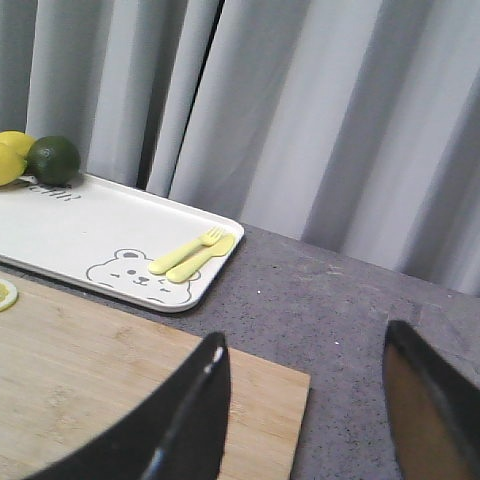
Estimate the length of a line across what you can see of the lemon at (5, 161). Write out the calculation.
Physical span ≈ 5.0 cm
Edges: (5, 145), (5, 184)
Span in the image = 184 - 145 = 39 px
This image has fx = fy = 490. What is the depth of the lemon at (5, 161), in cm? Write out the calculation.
Depth = focal length · physical span / span in the image = 490 · 5.0 / 39 = 62.8 cm
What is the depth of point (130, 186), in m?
0.80
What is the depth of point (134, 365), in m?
0.41
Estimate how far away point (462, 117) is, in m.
0.69
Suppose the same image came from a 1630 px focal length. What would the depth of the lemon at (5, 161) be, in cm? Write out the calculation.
Depth = focal length · physical span / span in the image = 1630 · 5.0 / 39 = 209.0 cm
